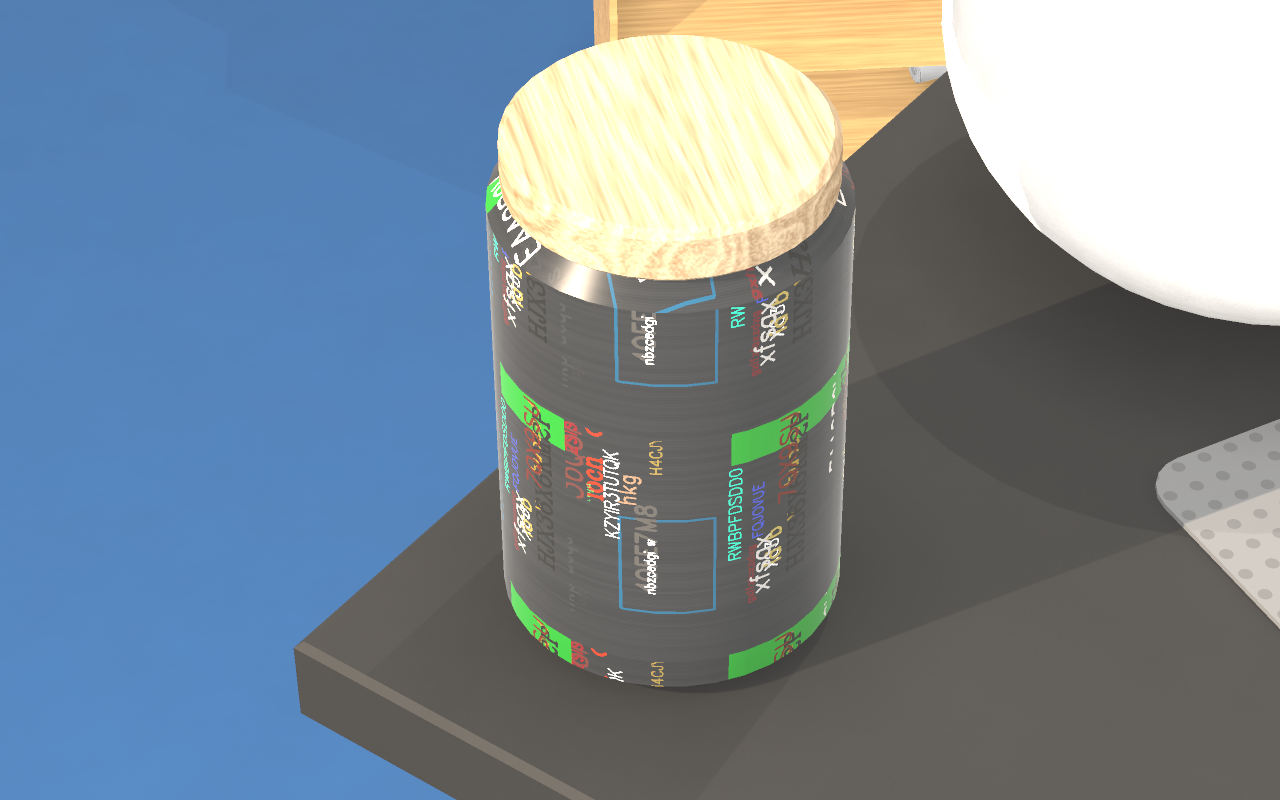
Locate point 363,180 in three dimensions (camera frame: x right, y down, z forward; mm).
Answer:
(-201, -159, 2350)

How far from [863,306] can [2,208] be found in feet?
4.877

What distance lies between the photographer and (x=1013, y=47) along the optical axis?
98.0cm

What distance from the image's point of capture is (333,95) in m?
2.431

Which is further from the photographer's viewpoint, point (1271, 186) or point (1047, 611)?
point (1271, 186)

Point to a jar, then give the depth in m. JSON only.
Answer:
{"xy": [671, 356], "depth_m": 0.747}

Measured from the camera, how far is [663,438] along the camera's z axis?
76.4 cm

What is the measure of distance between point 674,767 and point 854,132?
5.278ft

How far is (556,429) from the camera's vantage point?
77.5 centimetres

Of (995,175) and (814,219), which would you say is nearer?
(814,219)

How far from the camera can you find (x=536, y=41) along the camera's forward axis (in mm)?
2482

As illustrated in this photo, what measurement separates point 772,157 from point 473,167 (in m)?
1.623

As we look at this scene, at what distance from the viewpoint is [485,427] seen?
214.3 centimetres

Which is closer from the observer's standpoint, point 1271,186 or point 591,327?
point 591,327

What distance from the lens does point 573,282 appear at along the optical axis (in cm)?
74.4

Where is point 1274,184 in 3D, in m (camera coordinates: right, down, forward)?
(0.192, -0.065, 0.978)

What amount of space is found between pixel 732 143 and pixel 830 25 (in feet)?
4.885

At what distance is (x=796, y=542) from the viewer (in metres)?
0.803
